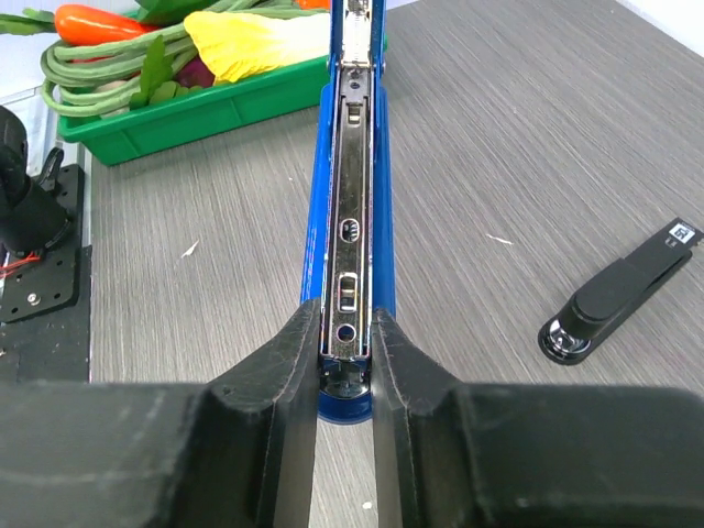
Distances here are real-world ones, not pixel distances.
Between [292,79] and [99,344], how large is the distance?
0.331m

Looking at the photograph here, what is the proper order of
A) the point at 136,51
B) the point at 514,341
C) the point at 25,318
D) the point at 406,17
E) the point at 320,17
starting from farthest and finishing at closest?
the point at 406,17 > the point at 320,17 > the point at 136,51 > the point at 25,318 > the point at 514,341

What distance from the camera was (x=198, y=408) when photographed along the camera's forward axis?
35mm

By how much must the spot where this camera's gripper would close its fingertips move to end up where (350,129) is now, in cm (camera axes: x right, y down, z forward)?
(0.2, -6.6, 0.5)

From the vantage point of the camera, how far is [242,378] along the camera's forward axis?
0.273 feet

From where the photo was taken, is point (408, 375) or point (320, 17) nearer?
point (408, 375)

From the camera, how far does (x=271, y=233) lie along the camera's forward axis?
0.419 meters

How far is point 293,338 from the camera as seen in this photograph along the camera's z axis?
109mm

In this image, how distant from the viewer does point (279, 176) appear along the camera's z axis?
1.512 feet

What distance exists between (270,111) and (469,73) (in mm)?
243

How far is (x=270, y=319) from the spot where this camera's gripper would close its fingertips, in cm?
23.1

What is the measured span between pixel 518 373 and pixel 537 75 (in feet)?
1.189

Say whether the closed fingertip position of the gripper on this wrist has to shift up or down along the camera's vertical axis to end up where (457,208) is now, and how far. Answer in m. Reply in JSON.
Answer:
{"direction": "up", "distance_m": 0.070}

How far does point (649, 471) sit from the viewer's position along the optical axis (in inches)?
1.18

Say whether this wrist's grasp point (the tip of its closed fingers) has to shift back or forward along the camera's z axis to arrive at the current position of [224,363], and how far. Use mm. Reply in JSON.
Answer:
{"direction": "forward", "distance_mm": 202}

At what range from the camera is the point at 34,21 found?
46.5 centimetres

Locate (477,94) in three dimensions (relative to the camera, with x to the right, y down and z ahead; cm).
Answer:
(14.3, -19.5, 49.3)

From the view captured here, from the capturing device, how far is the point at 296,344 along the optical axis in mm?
104

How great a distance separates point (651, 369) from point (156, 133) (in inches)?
20.46

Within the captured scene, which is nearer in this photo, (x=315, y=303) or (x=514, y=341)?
(x=315, y=303)

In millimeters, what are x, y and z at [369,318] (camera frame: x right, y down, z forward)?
(5, 16, 127)

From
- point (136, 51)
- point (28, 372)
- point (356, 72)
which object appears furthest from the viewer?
point (136, 51)

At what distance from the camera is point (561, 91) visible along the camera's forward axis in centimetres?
47.7

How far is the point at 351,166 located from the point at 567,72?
0.466 metres

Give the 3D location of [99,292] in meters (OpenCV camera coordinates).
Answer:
(-0.242, 0.027, 0.407)

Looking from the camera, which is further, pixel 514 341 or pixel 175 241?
pixel 175 241

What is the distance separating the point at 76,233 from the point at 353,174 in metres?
0.412
